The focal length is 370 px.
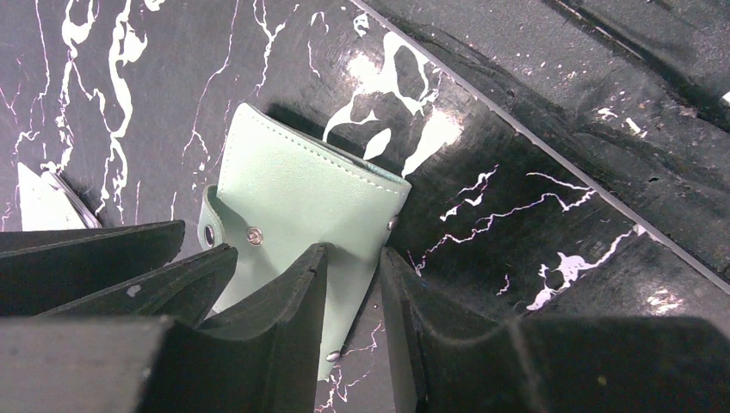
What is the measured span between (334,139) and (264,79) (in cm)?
4.0

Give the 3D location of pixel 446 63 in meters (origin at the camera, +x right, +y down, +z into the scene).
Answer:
(0.032, -0.054, 0.136)

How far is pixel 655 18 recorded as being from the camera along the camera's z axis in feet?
0.324

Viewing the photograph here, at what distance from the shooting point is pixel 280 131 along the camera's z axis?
0.142m

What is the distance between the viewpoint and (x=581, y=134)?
0.123 m

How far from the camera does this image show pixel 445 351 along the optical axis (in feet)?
0.142

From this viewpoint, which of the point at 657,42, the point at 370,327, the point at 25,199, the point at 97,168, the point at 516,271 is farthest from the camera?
the point at 25,199

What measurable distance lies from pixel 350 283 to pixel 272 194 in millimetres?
49

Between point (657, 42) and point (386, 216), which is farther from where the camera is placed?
point (386, 216)

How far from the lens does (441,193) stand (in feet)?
0.443

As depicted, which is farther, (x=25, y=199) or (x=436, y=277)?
(x=25, y=199)

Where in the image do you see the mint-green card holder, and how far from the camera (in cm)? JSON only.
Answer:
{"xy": [301, 185], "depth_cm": 14.5}

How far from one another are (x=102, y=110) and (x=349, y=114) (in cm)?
15.9

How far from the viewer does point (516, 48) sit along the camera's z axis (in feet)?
0.411

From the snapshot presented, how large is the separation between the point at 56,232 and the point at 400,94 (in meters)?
0.131

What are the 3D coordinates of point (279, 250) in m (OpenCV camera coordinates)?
(-0.034, 0.017, 0.160)

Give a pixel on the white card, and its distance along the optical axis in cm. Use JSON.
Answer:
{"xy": [39, 202], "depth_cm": 25.6}

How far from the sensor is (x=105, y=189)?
0.757ft

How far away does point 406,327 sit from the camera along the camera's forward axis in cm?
7.5
